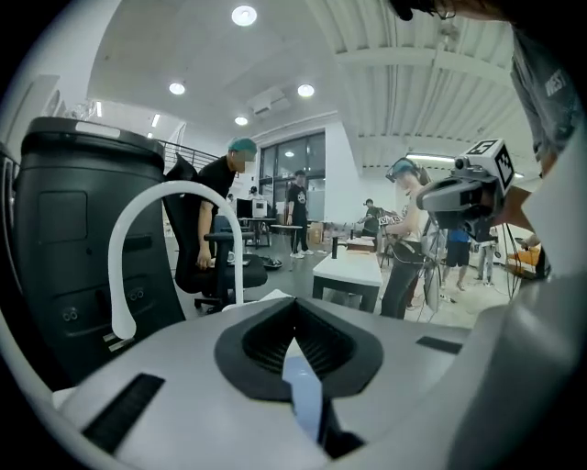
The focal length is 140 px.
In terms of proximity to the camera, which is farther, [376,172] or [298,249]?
[376,172]

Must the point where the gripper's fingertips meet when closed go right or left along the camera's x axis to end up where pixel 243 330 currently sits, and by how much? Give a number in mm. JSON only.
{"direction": "left", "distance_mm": 30}

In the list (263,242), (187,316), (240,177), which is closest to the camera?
(187,316)

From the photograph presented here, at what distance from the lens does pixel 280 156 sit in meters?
5.535

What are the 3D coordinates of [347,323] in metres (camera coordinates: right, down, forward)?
(0.028, 0.046, 0.061)

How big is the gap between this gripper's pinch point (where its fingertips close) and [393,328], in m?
0.073

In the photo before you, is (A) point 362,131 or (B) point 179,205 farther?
(A) point 362,131

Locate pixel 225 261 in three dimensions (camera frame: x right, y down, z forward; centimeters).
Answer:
(-33.9, 13.9, 64.3)

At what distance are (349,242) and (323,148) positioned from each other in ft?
13.922

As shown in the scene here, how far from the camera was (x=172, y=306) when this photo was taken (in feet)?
1.319

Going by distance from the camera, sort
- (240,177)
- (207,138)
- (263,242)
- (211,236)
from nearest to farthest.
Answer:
(211,236), (263,242), (207,138), (240,177)

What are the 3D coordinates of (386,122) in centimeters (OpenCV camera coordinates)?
(164.7, -195.9, 176.6)

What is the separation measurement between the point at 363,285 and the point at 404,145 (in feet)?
11.224

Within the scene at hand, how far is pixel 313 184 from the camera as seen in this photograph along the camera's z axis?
5008 mm

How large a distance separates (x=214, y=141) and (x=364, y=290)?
6.910 meters

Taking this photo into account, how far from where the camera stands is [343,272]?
31.52 inches

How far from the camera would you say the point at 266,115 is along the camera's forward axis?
417.1cm

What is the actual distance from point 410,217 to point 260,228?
129.91 inches

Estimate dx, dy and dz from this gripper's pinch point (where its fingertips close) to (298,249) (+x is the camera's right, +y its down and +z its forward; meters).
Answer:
(0.113, 0.301, 2.959)

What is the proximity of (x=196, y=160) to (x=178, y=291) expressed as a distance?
540.5 centimetres

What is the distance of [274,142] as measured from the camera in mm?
5398

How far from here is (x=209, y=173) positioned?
0.827 m

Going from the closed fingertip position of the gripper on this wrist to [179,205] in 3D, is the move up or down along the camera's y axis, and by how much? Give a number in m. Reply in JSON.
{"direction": "up", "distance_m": 0.201}

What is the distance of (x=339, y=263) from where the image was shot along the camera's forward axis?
94.8 cm

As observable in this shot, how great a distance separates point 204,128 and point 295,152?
3.893 meters

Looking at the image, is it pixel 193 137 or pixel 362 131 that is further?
pixel 193 137

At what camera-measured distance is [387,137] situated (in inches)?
84.13
